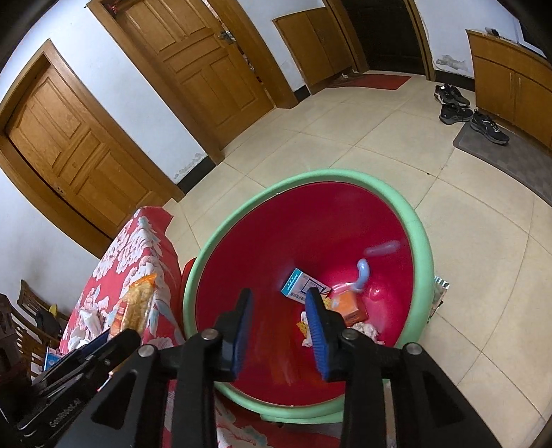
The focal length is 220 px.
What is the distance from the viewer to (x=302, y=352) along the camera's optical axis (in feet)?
1.071

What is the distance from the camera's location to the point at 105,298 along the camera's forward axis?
0.905 ft

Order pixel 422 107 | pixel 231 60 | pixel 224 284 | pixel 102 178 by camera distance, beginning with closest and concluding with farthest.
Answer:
pixel 224 284 < pixel 422 107 < pixel 102 178 < pixel 231 60

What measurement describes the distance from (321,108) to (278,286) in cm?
167.3

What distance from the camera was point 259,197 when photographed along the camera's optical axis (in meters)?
0.266

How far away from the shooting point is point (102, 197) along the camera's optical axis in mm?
1477

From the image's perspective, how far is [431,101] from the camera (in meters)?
1.050

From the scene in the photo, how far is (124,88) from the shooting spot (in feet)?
3.375

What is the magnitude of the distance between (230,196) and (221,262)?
1117mm

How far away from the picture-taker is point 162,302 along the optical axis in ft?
0.660

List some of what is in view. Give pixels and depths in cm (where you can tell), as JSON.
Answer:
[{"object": "basin", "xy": [416, 224], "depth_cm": 12.8}, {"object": "orange packet", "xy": [349, 308], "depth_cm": 31.1}, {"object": "light blue strip", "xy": [364, 273], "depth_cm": 32.4}, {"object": "tiled floor", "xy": [471, 276]}, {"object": "small blue box", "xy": [302, 285], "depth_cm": 34.9}]

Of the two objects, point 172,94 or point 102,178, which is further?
point 102,178

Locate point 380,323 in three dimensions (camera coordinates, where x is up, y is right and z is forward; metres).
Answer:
(-0.160, 0.172, 0.296)

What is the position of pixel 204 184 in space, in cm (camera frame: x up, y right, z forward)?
(32.4, -57.3, 165.0)

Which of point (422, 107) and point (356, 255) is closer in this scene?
point (356, 255)

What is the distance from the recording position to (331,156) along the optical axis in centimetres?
112.1

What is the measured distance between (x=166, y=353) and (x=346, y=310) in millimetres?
303

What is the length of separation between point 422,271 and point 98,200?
219.0cm
